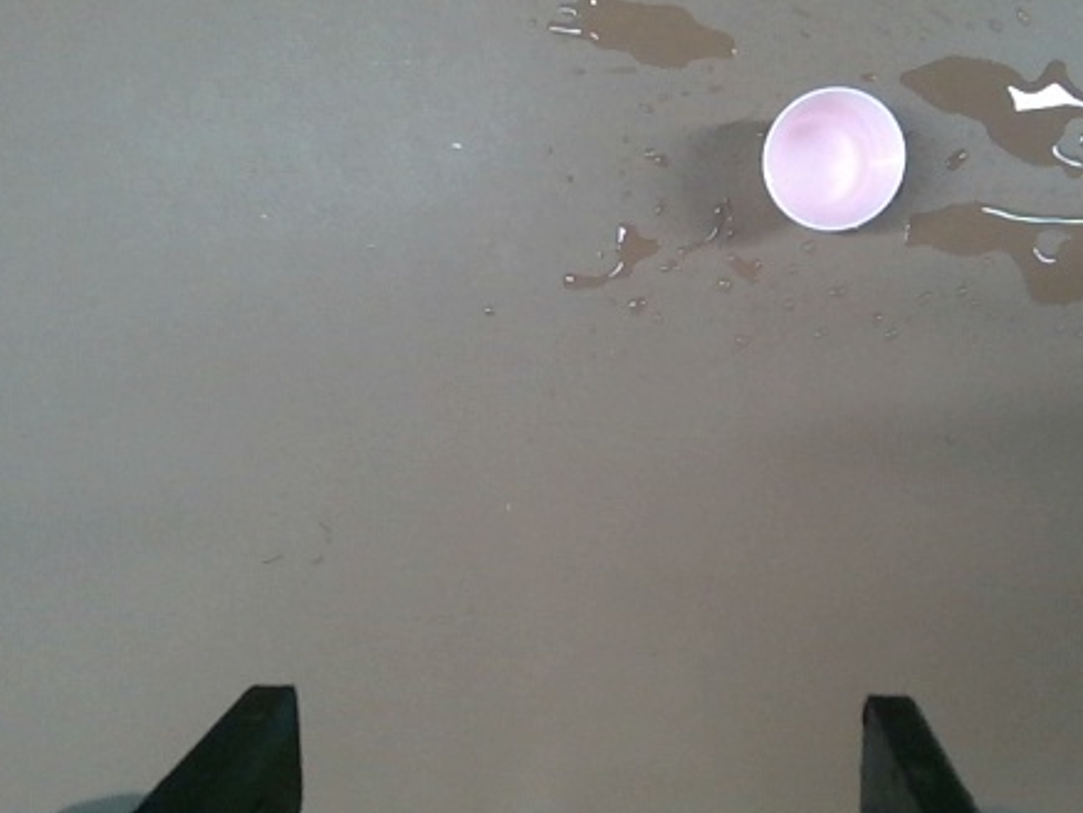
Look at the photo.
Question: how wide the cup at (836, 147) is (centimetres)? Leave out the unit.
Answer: 8.3

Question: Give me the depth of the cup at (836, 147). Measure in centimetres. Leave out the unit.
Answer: 57.1

